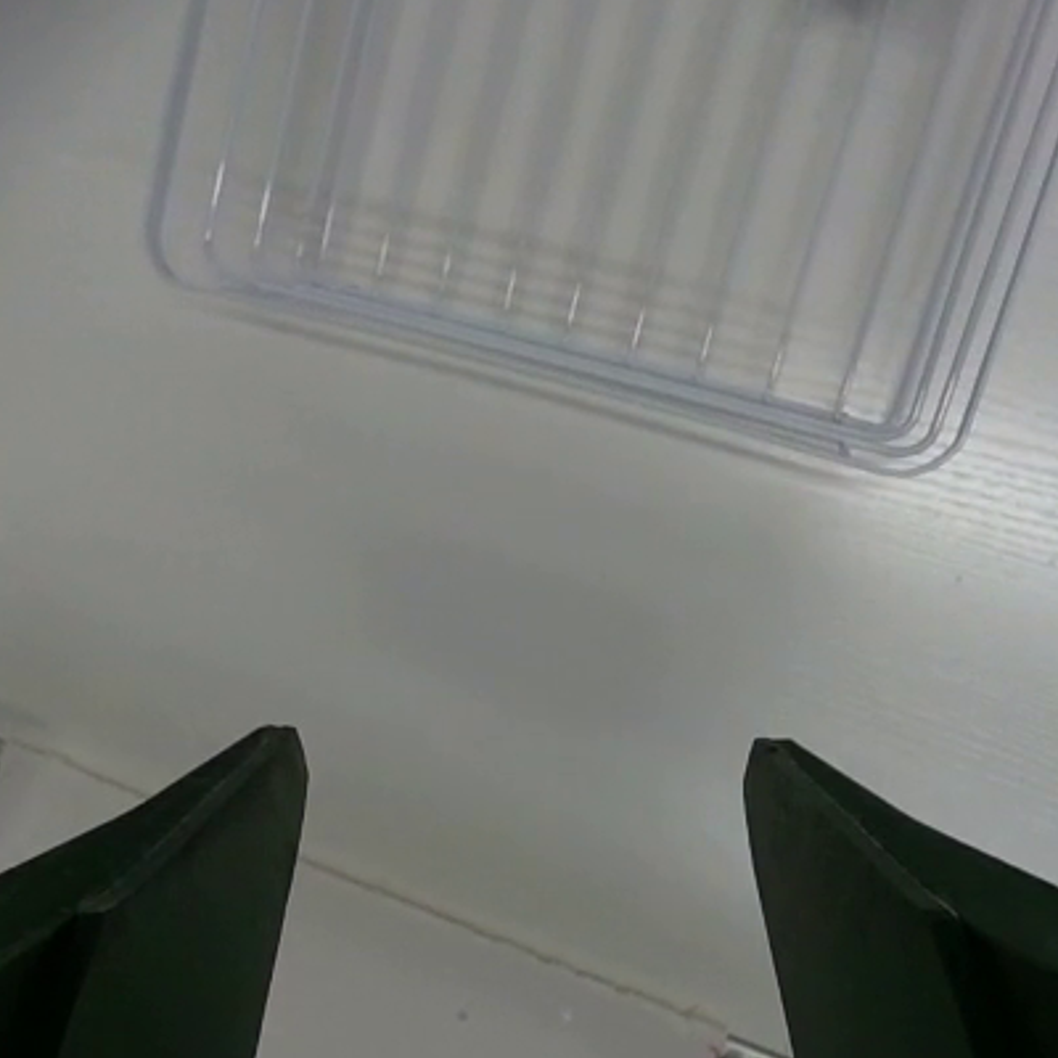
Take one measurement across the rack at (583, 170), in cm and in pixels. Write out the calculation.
Physical size ≈ 40.8 cm
Opposite edges: (149, 216), (1038, 216)
Apparent size = 1038 − 149 = 889 px
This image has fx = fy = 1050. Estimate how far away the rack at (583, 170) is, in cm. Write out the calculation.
Distance = focal length × physical size ÷ apparent size = 1050 × 40.8 ÷ 889 = 48.2 cm
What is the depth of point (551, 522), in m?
0.48
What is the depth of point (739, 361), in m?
0.45
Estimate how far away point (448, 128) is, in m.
0.47
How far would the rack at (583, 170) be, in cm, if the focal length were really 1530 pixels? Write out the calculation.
Distance = focal length × physical size ÷ apparent size = 1530 × 40.8 ÷ 889 = 70.2 cm
